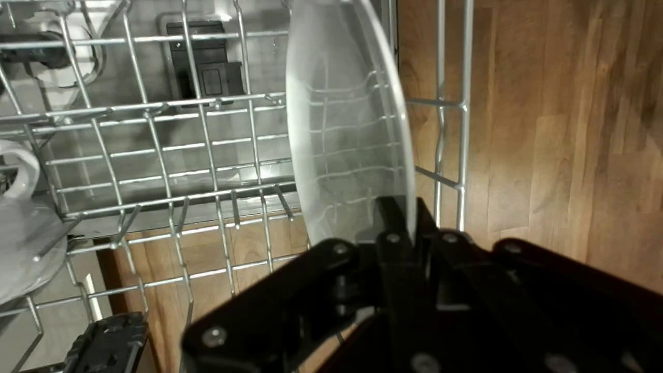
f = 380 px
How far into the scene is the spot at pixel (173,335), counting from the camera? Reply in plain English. From the lens, the spot at pixel (173,335) is about 100.2 cm away.
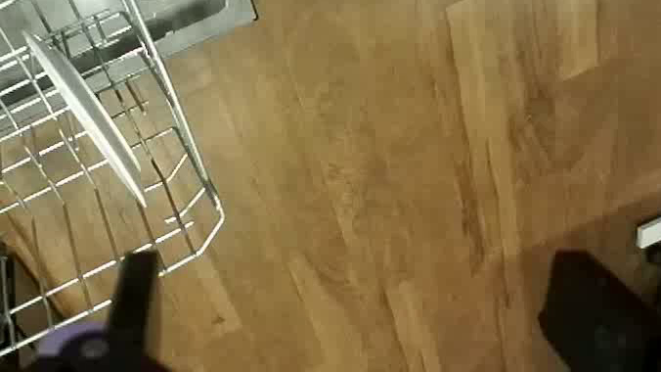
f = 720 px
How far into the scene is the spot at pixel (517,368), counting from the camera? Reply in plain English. From the lens, the spot at pixel (517,368) is about 229.3 cm away.
